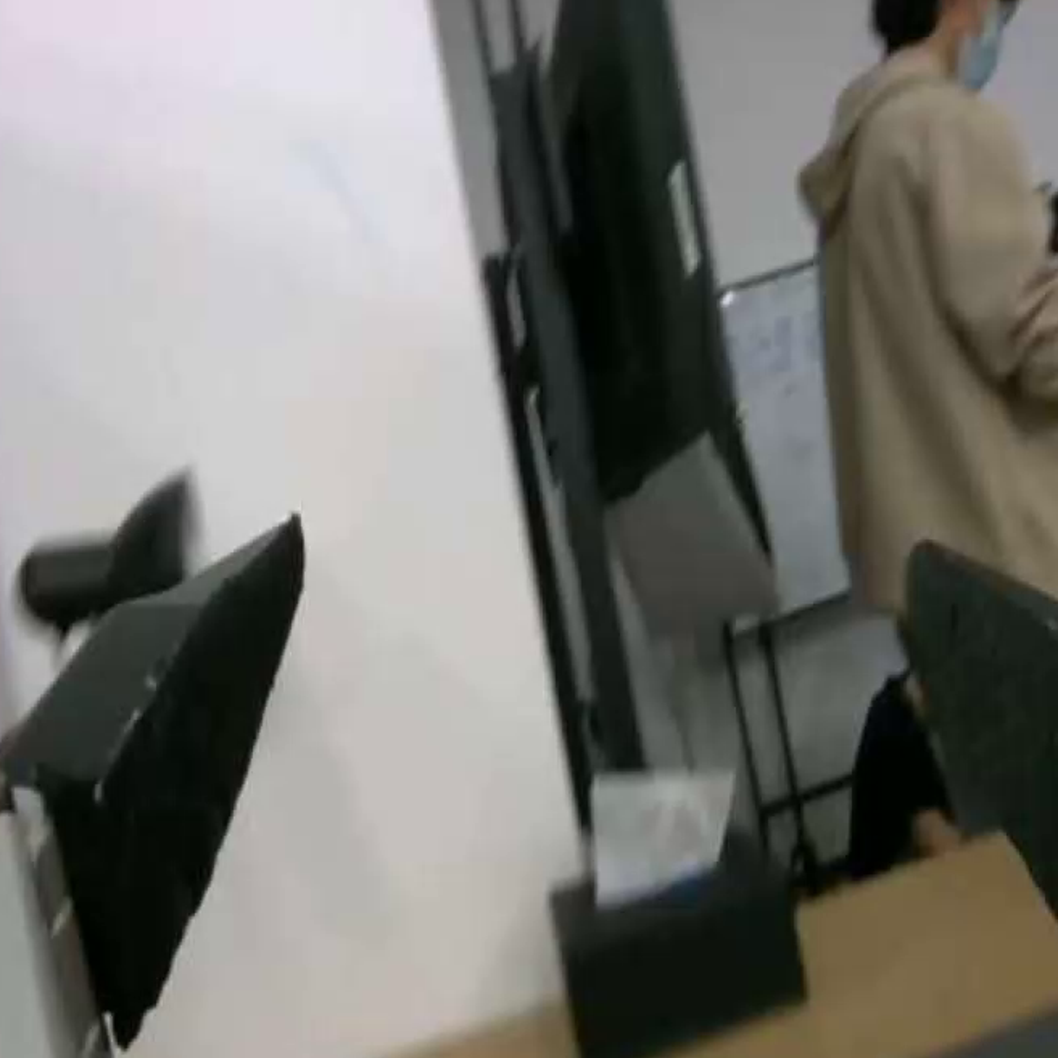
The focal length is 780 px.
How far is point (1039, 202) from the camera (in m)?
1.178
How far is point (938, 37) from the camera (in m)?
1.356
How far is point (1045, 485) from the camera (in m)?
1.208
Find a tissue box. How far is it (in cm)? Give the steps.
Location: (669, 970)
Endpoints: (567, 985), (793, 915)
Apparent size = sqrt((793 - 567)^2 + (985 - 915)^2) = 237 px
Actual size: about 18.9 cm
Distance = focal length * actual size / apparent size = 780 * 18.9 / 237 = 62.2 cm
